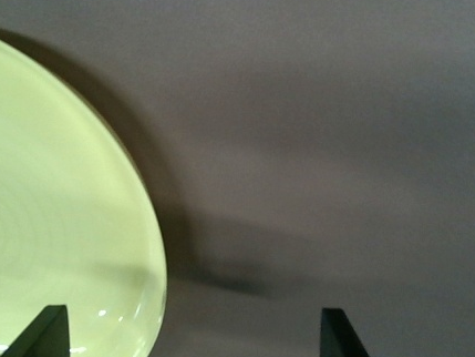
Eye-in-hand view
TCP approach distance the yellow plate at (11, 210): 1.8 cm.
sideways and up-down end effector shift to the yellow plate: 7.8 cm to the left, then 3.8 cm up.
